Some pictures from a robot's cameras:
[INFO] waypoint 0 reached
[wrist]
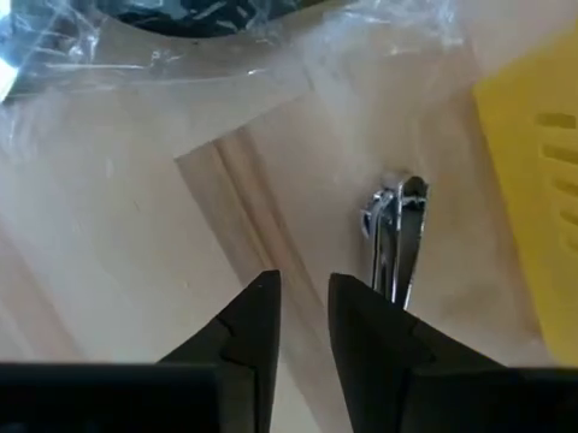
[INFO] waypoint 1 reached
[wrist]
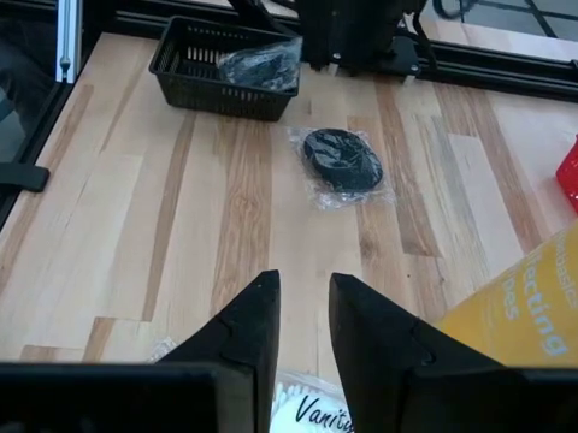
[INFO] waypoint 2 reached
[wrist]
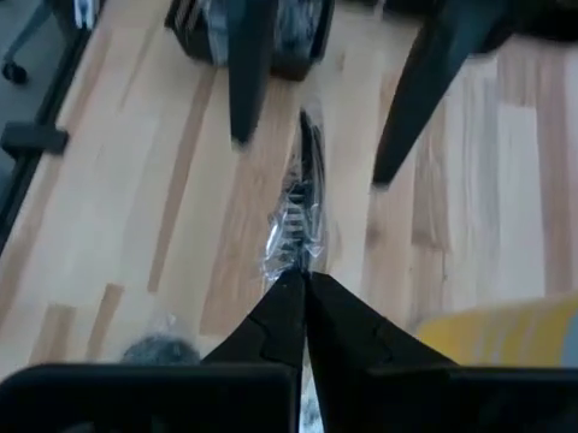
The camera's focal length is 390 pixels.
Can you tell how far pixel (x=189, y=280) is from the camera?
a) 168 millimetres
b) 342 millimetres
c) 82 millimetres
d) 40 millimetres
b)
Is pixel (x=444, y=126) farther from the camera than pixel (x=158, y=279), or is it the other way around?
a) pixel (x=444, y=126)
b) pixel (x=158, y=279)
a)
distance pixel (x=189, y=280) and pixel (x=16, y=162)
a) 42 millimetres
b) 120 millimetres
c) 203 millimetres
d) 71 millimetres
c)
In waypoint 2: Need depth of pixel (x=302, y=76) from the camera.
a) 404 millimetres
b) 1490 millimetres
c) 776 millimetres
a)
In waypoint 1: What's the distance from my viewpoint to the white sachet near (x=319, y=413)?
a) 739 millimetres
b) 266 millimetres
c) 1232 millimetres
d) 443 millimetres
b)
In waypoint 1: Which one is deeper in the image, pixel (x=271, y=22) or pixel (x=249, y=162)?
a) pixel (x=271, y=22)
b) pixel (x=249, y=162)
a)
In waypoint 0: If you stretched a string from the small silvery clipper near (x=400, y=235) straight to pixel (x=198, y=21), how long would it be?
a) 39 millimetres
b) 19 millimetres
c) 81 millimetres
c)
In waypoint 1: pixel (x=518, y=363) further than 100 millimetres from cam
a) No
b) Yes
b)
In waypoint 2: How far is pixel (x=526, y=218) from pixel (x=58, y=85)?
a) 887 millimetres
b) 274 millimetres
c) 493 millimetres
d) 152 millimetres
c)
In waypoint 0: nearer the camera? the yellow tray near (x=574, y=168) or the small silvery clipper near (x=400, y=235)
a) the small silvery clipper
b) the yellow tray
b)
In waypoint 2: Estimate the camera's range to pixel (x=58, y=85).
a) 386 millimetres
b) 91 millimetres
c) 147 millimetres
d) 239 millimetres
a)
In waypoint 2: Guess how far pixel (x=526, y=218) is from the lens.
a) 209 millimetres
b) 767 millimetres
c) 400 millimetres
c)
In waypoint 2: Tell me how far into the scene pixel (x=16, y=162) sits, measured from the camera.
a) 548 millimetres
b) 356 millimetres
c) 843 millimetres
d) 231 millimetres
b)
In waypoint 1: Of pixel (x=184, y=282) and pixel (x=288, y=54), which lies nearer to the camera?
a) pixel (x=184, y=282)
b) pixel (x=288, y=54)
a)
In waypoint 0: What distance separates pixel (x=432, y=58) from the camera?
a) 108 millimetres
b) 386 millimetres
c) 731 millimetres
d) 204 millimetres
a)
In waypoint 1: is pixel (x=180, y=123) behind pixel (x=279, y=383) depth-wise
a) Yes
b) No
a)
